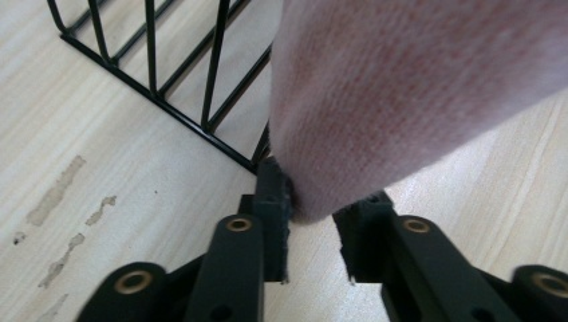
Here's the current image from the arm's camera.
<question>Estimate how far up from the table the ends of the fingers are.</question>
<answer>4.2 centimetres</answer>
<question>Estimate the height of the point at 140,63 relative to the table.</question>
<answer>0.0 centimetres</answer>
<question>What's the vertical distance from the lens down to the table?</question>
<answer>15.5 centimetres</answer>
